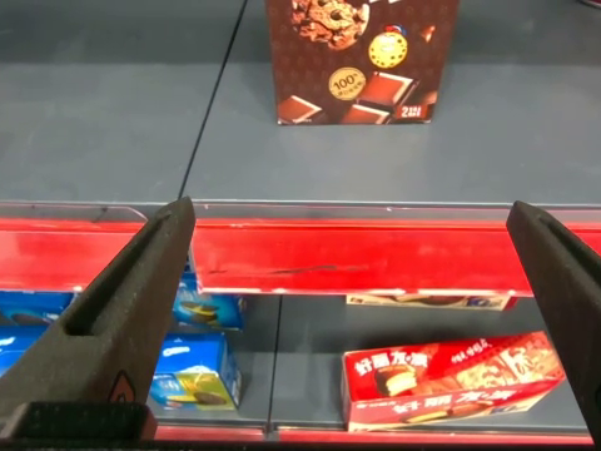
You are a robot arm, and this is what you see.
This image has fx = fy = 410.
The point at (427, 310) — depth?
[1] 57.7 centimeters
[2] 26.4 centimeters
1
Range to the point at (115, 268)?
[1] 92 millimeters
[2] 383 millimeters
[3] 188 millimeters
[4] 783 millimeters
1
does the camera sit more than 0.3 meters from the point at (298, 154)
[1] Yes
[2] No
2
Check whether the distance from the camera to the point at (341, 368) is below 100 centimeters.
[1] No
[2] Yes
2
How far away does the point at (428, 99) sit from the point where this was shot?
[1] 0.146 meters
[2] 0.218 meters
2
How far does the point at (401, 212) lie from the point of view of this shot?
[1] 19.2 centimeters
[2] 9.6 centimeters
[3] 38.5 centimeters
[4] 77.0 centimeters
1
